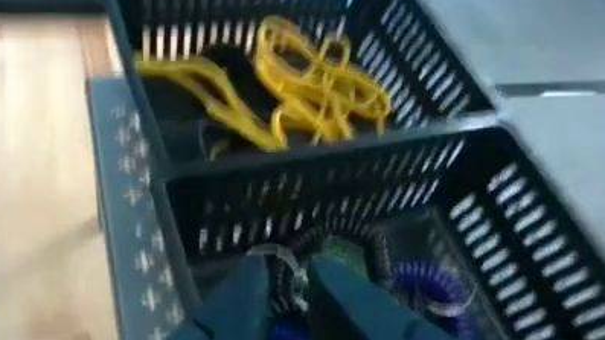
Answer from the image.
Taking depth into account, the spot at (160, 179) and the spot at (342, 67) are 14.3 cm apart.
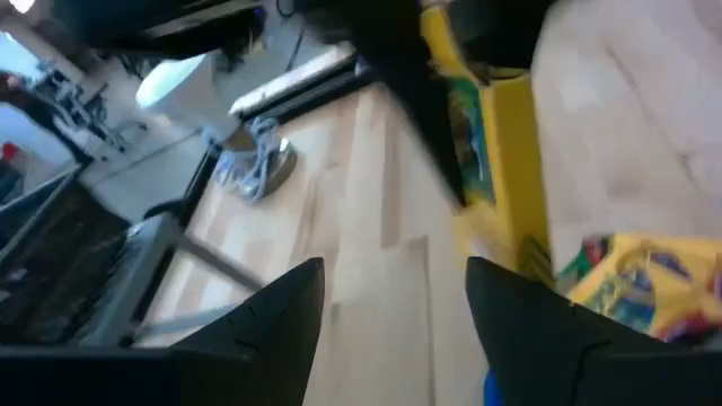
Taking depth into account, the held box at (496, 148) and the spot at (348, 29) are 4.7 cm apart.
